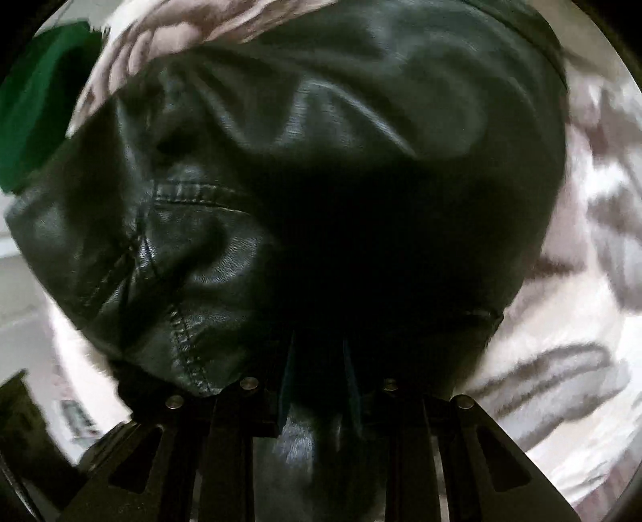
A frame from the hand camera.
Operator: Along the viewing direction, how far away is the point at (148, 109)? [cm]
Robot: Roughly 8.5 cm.
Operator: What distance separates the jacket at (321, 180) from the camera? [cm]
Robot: Roughly 8.5 cm.
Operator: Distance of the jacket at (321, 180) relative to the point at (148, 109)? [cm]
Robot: Roughly 10.7 cm.
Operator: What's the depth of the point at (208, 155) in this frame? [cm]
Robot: Roughly 8.7 cm.
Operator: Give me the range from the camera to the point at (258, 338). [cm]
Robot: Roughly 10.1 cm.
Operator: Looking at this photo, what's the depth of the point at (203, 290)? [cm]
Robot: Roughly 10.0 cm.
